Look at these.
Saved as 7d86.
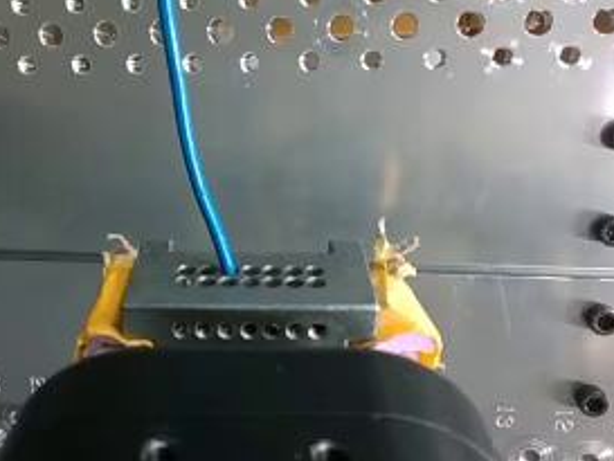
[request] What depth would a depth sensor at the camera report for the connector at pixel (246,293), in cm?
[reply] 12.0
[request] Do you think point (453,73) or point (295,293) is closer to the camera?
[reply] point (295,293)
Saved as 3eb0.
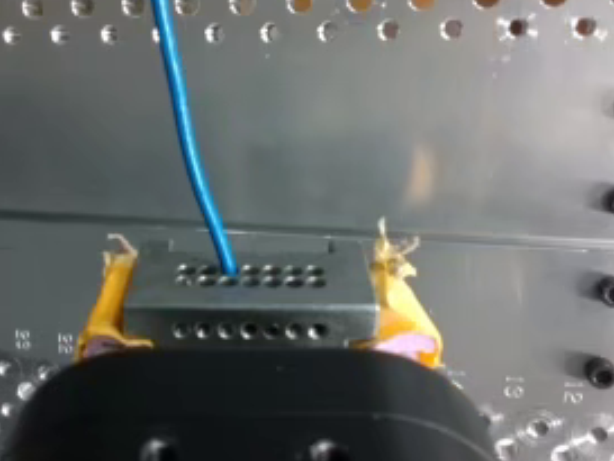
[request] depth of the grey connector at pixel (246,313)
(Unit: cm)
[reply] 11.7
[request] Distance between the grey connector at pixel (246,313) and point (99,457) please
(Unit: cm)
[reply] 4.8
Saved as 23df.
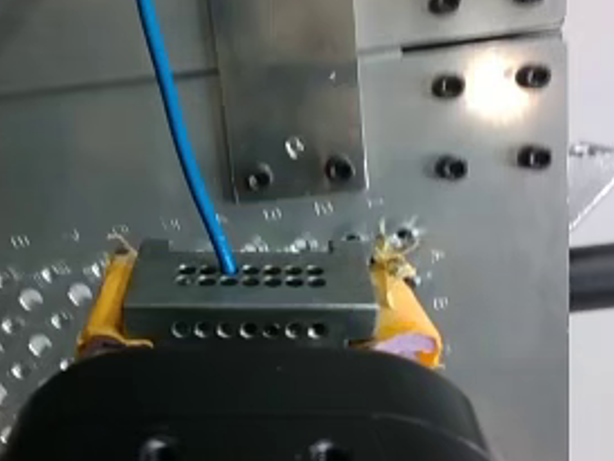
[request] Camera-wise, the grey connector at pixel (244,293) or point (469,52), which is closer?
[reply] grey connector at pixel (244,293)
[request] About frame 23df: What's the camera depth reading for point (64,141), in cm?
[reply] 25.0
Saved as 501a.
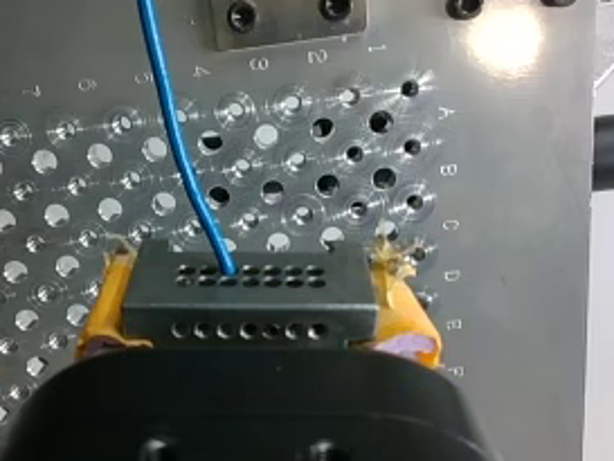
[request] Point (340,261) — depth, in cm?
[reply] 13.1
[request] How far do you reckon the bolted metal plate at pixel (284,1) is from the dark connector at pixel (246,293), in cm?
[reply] 13.4
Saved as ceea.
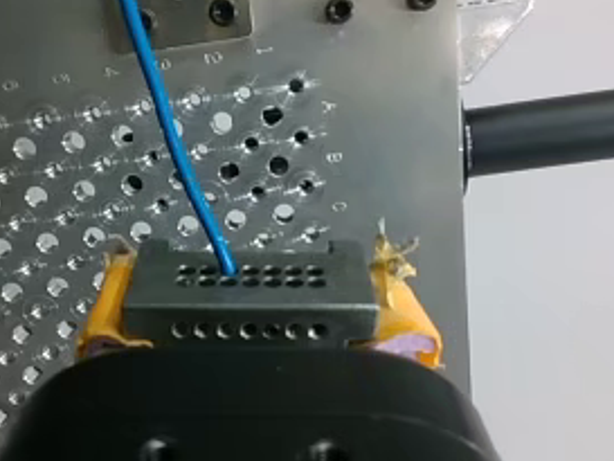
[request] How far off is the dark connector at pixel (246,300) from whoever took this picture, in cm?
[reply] 11.7
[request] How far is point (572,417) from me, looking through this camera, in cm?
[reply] 33.7
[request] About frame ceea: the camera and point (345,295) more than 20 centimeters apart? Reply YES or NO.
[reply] NO
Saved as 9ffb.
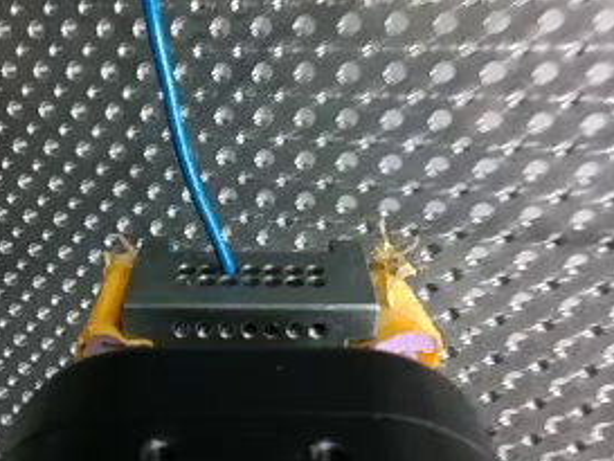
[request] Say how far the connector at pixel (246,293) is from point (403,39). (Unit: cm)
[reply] 19.8
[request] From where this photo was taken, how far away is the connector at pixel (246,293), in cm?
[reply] 12.4
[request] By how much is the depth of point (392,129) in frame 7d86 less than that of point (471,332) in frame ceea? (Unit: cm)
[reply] 10.0
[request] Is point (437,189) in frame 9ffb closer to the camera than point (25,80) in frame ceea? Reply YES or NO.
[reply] NO
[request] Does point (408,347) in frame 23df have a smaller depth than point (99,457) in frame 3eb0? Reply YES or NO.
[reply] NO
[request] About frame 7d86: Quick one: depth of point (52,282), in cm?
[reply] 25.1
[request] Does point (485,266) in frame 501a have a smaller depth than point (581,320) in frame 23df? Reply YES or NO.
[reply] YES
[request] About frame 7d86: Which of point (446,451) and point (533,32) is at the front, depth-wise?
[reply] point (446,451)
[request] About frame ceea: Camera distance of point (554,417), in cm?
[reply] 33.8
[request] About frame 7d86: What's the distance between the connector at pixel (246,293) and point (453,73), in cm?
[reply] 13.0
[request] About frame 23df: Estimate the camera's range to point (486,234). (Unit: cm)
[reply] 26.8
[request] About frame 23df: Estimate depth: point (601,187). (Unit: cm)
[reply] 28.7
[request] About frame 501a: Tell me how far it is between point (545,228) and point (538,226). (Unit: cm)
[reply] 0.3
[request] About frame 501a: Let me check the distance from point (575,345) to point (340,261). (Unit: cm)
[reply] 17.1
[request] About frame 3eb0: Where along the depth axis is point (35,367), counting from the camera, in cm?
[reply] 28.3
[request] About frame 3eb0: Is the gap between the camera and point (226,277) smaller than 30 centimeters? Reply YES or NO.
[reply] YES
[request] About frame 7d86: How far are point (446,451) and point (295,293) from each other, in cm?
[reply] 5.0
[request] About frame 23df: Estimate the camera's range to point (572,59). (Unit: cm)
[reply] 28.8
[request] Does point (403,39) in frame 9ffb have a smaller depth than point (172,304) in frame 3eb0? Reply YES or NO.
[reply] NO
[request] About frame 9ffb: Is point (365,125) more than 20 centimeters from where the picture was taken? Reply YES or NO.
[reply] YES
